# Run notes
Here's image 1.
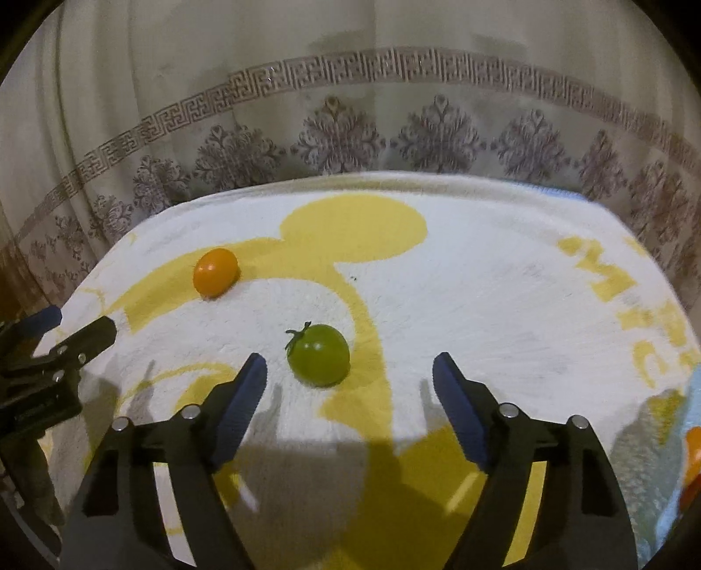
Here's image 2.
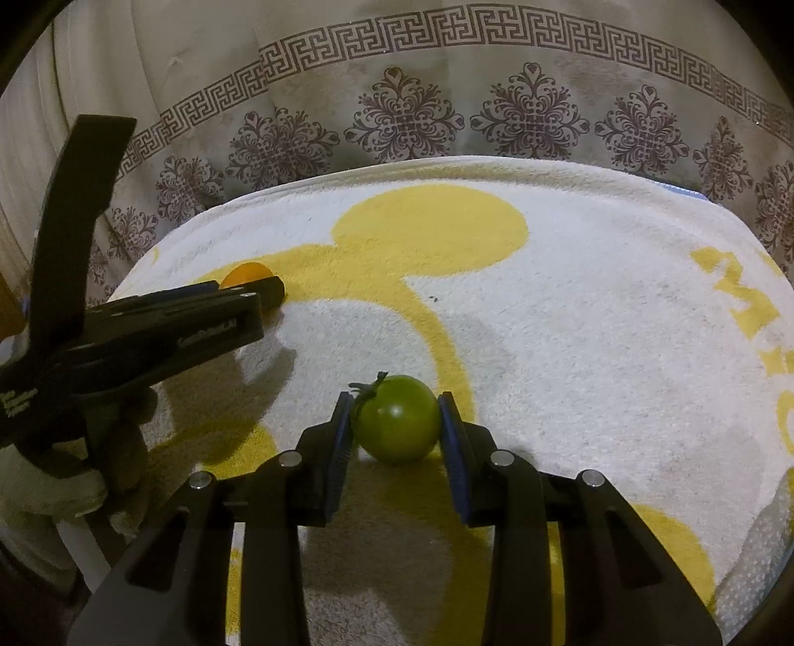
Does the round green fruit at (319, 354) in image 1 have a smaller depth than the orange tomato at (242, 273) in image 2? yes
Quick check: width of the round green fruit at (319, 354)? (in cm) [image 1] 3.5 centimetres
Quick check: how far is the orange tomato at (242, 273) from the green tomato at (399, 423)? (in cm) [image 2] 13.8 centimetres
